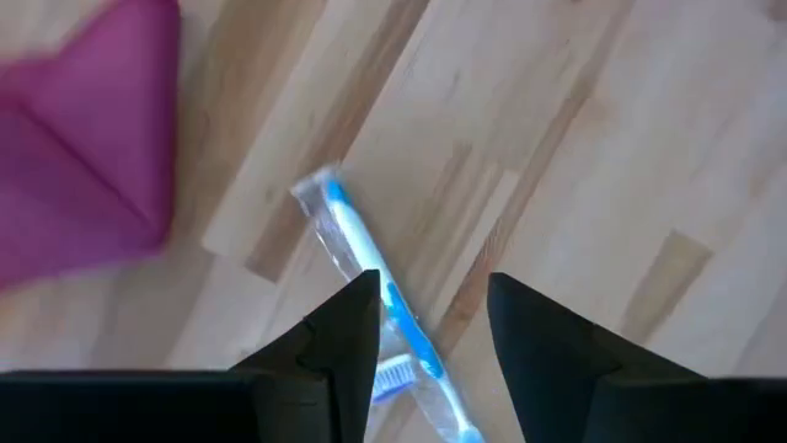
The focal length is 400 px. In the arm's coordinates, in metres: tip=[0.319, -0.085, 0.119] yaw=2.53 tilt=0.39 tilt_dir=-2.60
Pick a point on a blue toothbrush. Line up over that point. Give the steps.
Blue toothbrush: pixel (359, 252)
Where the gripper would land: (381, 261)
Offset right in the image: about -0.012 m
Offset up in the image: about 0.005 m
Image right, in the arm's axes = (cos(yaw), sin(yaw)) = (cos(2.53), sin(2.53)) = (-0.819, 0.574)
Image up, in the arm's axes = (-sin(yaw), cos(yaw)) = (-0.574, -0.819)
Move = offset right * image right + offset up * image up = -0.012 * (-0.819, 0.574) + 0.005 * (-0.574, -0.819) = (0.007, -0.011) m
New position = tip + move = (0.319, -0.085) + (0.007, -0.011) = (0.326, -0.096) m
Distance to move = sqrt(0.007^2 + (-0.011)^2) = 0.013 m
Lined up already (within 0.02 m)? 0.013 < 0.02, so yes
